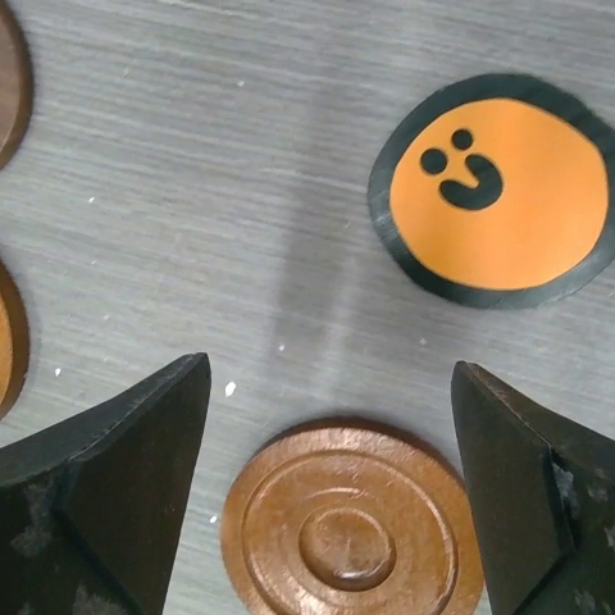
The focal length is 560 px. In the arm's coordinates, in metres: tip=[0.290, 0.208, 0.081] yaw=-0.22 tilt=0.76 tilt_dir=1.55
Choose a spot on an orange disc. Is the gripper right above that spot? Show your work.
Orange disc: at (501, 191)
Where the gripper would land: (362, 328)
Offset right in the image ≈ 0.050 m
Offset up in the image ≈ 0.051 m
Image right, in the arm's axes = (cos(yaw), sin(yaw)) = (cos(-0.22), sin(-0.22)) = (0.976, -0.218)
Image up, in the arm's axes = (-sin(yaw), cos(yaw)) = (0.218, 0.976)
Move = offset right · image right + offset up · image up = 0.050 · (0.976, -0.218) + 0.051 · (0.218, 0.976) = (0.060, 0.039) m
Goal = tip + move = (0.290, 0.208) + (0.060, 0.039) = (0.350, 0.247) m
Distance to move = √(0.060² + 0.039²) = 0.072 m
Lined up (within 0.02 m)? 0.072 ≥ 0.02, so no
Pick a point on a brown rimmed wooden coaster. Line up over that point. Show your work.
Brown rimmed wooden coaster: at (346, 531)
Where the gripper would land: (362, 328)
Offset right in the image ≈ -0.006 m
Offset up in the image ≈ -0.084 m
Image right, in the arm's axes = (cos(yaw), sin(yaw)) = (cos(-0.22), sin(-0.22)) = (0.976, -0.218)
Image up, in the arm's axes = (-sin(yaw), cos(yaw)) = (0.218, 0.976)
Move = offset right · image right + offset up · image up = -0.006 · (0.976, -0.218) + (-0.084) · (0.218, 0.976) = (-0.024, -0.081) m
Goal = tip + move = (0.290, 0.208) + (-0.024, -0.081) = (0.266, 0.127) m
Distance to move = √((-0.024)² + (-0.081)²) = 0.084 m
Already lined up (within 0.02 m)? 0.084 ≥ 0.02, so no
